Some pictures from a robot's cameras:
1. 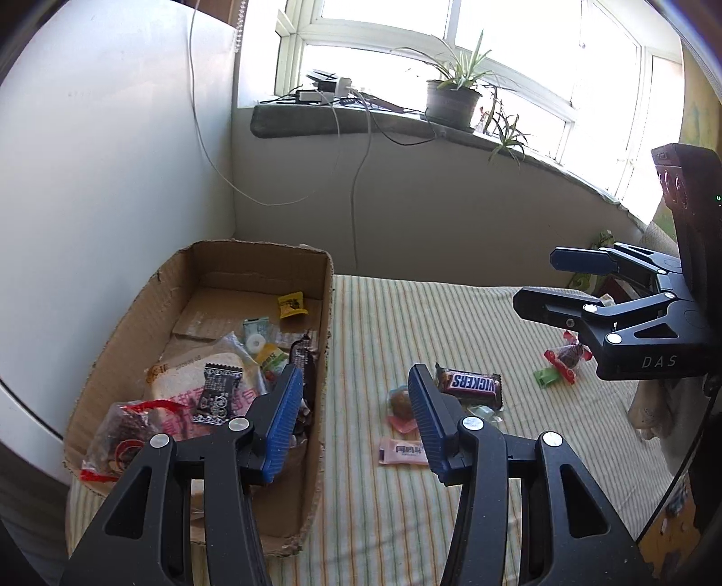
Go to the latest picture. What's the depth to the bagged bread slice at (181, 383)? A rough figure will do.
16 centimeters
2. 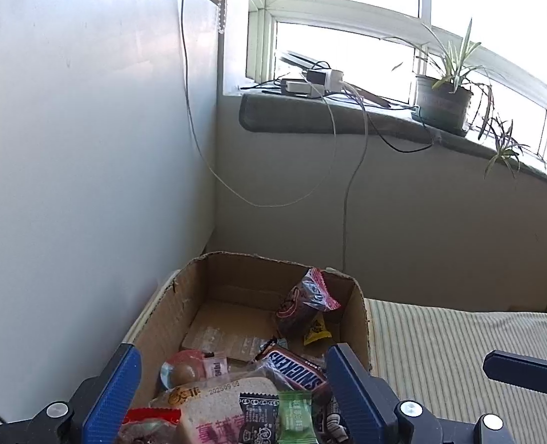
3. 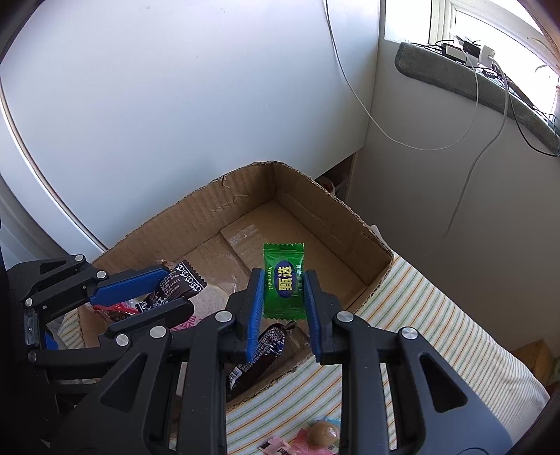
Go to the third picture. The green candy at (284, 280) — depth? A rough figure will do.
11 centimeters
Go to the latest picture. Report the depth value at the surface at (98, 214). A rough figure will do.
19 centimeters
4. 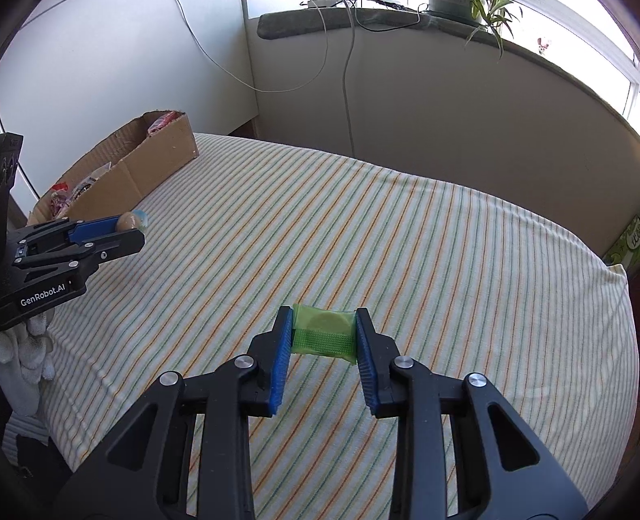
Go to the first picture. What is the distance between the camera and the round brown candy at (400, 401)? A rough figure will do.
21 centimeters
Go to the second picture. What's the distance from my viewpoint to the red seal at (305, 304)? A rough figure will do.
27 centimeters
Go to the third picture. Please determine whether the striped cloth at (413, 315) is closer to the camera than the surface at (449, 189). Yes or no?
yes
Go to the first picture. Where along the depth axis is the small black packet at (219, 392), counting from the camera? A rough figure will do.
16 centimeters
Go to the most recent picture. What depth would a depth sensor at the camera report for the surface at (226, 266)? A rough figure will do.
18 centimeters
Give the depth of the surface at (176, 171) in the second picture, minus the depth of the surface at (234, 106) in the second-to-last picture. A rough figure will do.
19 centimeters
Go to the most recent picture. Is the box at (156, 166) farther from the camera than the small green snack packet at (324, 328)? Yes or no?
yes
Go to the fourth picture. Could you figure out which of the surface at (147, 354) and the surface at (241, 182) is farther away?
the surface at (241, 182)
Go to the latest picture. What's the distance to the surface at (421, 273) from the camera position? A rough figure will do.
16 centimeters
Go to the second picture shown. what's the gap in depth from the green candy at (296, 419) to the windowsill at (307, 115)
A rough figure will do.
42 centimeters
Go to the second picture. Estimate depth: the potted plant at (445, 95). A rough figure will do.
57 centimeters
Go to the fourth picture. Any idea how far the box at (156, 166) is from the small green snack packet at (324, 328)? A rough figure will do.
26 centimeters
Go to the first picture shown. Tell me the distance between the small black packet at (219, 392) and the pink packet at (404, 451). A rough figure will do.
14 centimeters
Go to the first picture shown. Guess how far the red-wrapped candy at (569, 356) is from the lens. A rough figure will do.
25 centimeters
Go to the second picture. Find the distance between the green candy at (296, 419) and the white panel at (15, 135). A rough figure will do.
26 centimeters
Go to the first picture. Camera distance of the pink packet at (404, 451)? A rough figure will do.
19 centimeters
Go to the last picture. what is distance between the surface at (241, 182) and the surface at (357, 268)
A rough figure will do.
15 centimeters
